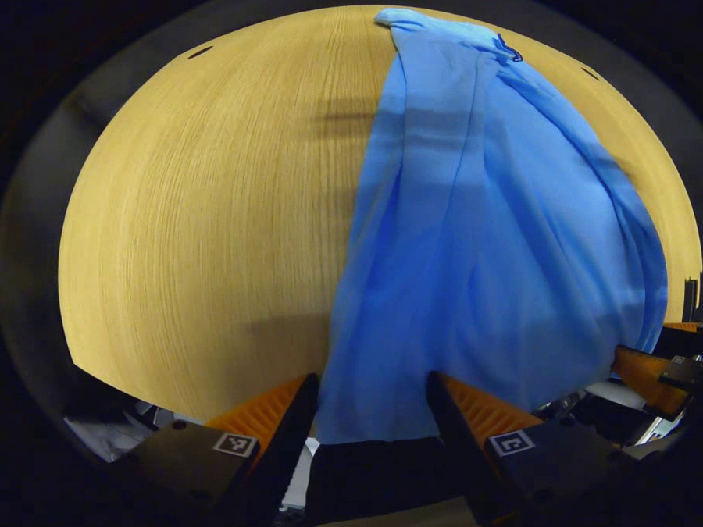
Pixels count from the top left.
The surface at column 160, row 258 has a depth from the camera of 17 cm.
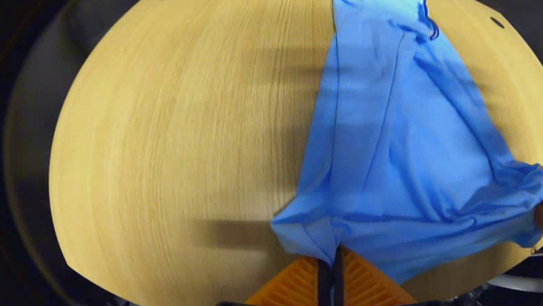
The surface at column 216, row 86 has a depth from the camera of 23 cm.
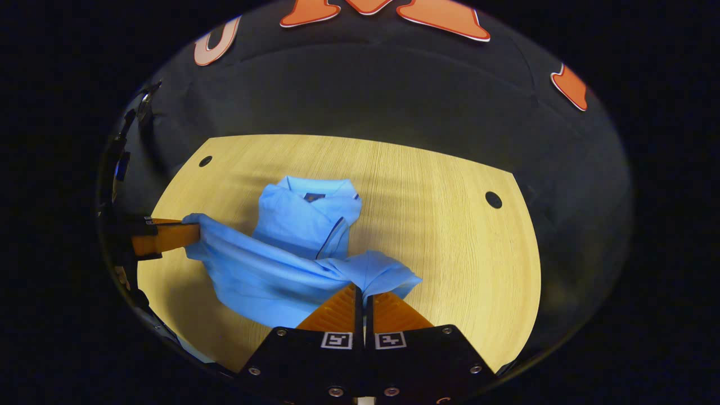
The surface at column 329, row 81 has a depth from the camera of 28 cm.
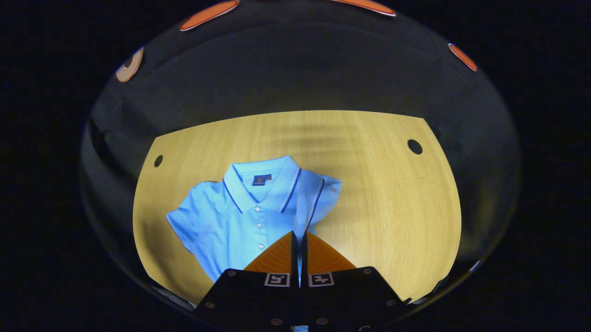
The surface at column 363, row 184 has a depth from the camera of 29 cm.
